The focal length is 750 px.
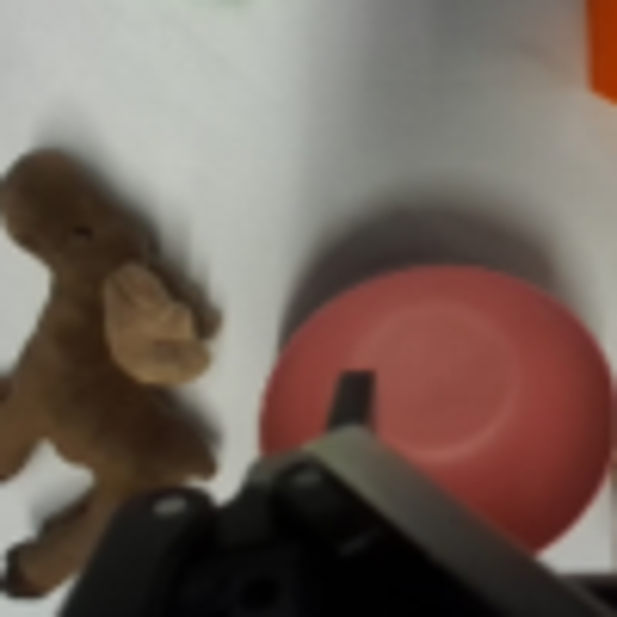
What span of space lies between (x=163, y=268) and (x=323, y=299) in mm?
83

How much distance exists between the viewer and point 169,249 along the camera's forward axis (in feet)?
1.311

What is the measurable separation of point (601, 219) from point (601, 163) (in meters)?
0.029

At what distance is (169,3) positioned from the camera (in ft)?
1.175

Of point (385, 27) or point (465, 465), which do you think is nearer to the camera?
point (385, 27)

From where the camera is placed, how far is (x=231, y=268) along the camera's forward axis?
1.312 feet

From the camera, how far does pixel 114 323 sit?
353mm

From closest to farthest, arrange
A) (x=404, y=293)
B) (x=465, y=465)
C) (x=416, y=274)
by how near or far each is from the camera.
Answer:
(x=416, y=274) → (x=404, y=293) → (x=465, y=465)

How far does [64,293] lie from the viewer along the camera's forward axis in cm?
36.1

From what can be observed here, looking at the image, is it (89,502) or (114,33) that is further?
(89,502)

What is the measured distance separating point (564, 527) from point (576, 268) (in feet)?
0.443

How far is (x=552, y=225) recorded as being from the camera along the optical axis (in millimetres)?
376

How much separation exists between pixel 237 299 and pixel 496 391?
0.150 m

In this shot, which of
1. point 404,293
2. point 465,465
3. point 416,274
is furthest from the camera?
point 465,465

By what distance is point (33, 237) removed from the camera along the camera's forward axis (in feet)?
1.146

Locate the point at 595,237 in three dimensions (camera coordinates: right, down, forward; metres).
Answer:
(0.151, -0.038, 0.376)

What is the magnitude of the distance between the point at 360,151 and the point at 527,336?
0.430 feet

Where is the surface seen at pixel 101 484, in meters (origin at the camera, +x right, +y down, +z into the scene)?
(-0.101, 0.088, 0.398)

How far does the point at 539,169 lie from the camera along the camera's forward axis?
367 mm

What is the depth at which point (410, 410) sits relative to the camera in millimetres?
414

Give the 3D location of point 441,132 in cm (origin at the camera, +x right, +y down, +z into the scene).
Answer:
(6.6, -8.8, 36.5)

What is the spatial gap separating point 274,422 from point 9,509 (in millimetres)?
187

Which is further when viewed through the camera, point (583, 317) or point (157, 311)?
point (583, 317)
